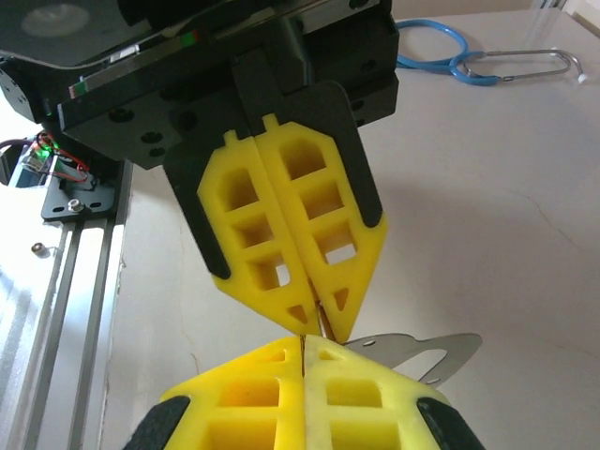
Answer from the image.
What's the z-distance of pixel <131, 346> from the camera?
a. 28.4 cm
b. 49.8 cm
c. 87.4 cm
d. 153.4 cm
a. 28.4 cm

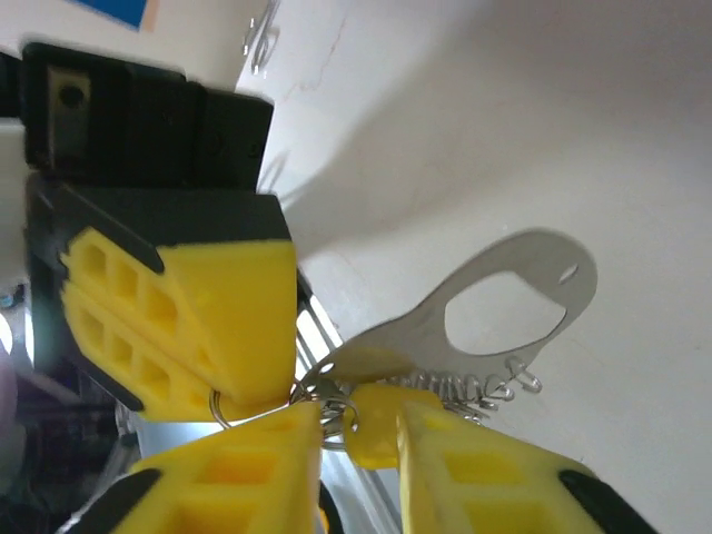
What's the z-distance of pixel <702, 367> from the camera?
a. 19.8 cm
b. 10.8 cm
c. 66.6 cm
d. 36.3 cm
a. 19.8 cm

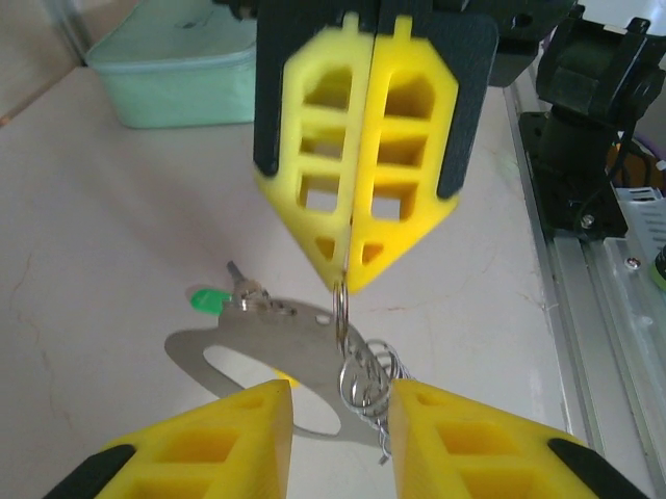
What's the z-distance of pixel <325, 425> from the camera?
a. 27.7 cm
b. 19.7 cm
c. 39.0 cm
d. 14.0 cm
a. 27.7 cm

